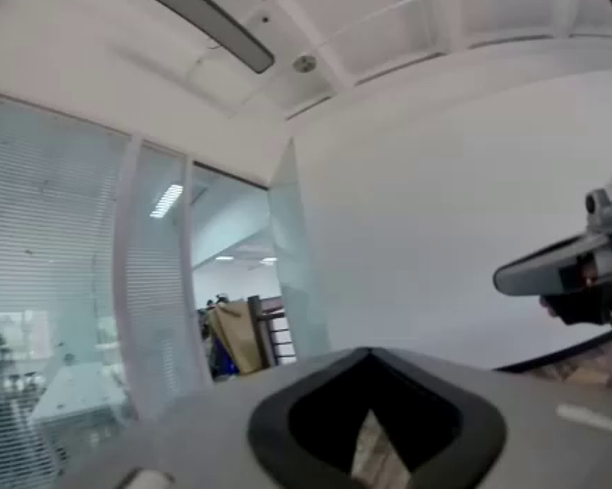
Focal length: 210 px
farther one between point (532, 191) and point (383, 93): point (383, 93)
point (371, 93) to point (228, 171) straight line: 146 cm
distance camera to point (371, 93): 150 cm
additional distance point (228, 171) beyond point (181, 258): 58 cm
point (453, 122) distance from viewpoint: 107 cm
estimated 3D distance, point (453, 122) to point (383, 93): 67 cm
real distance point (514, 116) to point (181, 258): 235 cm
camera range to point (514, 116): 78 cm
